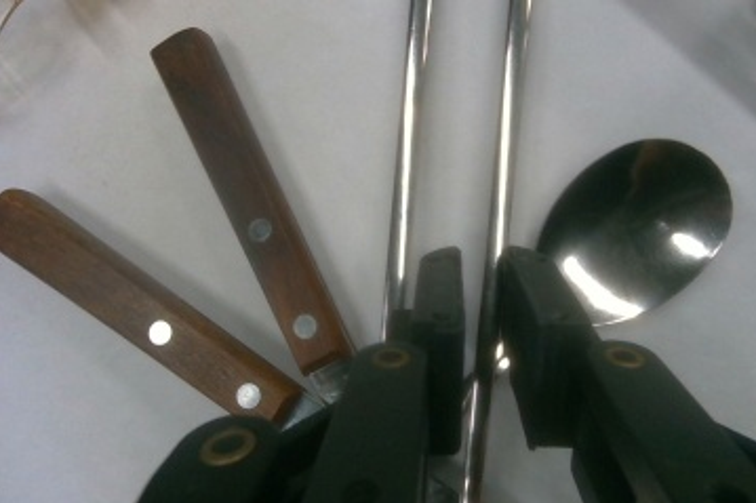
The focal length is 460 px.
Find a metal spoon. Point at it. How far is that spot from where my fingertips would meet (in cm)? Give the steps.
Where the fingertips would meet: pixel (477, 280), depth ≈ 11.2 cm
Metal spoon: pixel (637, 228), depth ≈ 10.5 cm
Forward = object depth - fingertip depth = 10.5 - 11.2 = -0.7 cm
Right of the fingertips ≈ 3.6 cm
Down from the fingertips ≈ -1.2 cm
Distance = √(forward² + right² + down²) = √((-0.7)² + 3.6² + (-1.2)²) = 3.9 cm
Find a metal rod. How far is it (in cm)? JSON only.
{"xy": [514, 70], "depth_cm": 12.5}
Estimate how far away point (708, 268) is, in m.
0.115
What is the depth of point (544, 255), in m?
0.108
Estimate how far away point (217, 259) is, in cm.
12.4
